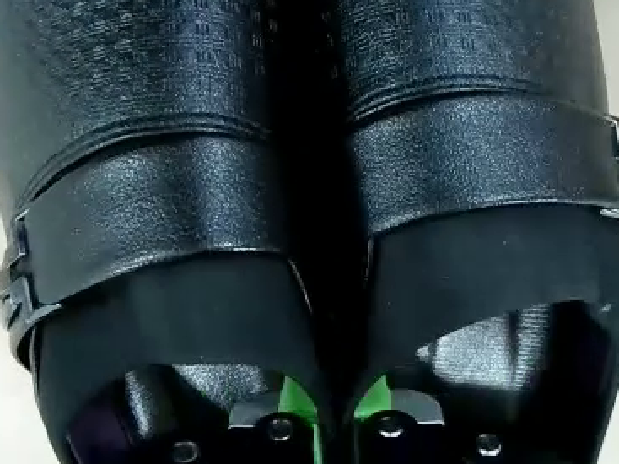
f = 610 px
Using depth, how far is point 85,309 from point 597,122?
My estimate is 0.105 m.

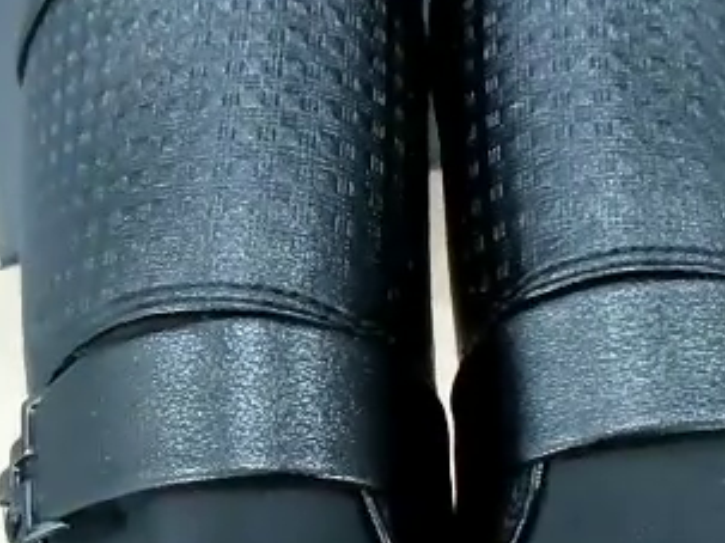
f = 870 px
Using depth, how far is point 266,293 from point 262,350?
My estimate is 0.008 m.

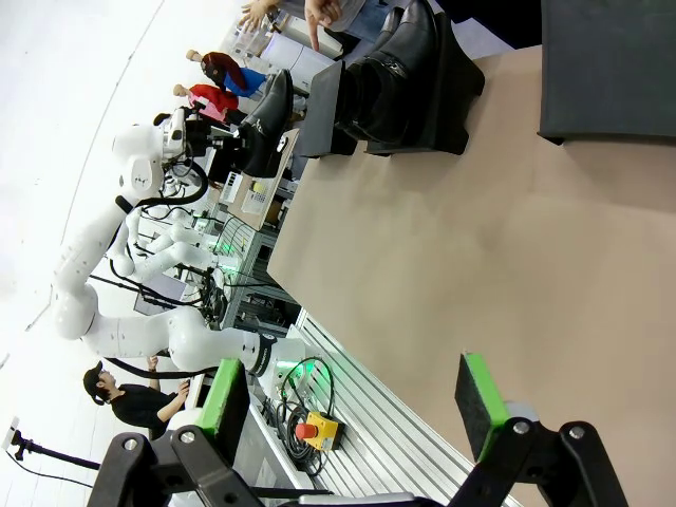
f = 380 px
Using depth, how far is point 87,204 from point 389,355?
My estimate is 3.490 m.

